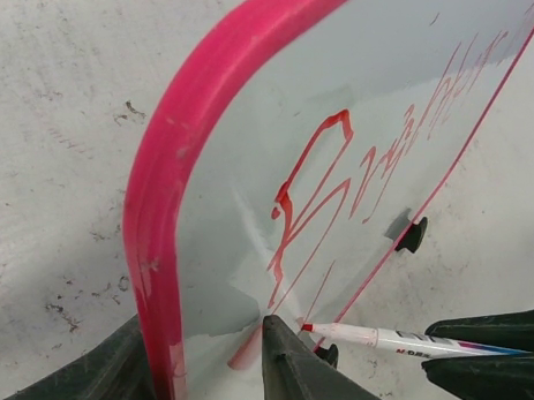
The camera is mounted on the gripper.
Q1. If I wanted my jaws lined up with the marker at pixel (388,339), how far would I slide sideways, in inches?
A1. 3.0 inches right

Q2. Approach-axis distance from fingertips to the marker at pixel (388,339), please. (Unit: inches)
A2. 1.3 inches

